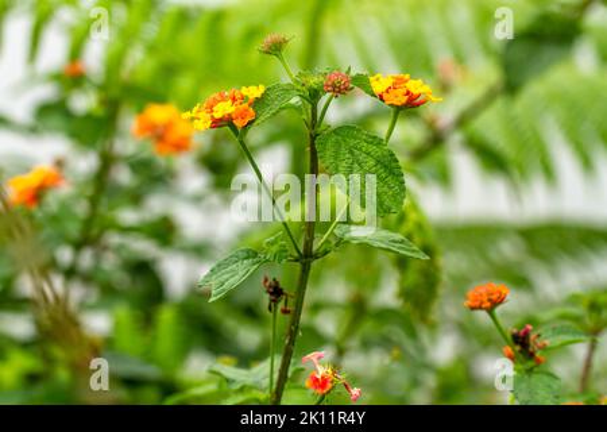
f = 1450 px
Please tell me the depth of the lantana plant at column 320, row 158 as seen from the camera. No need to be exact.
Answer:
60 centimetres.
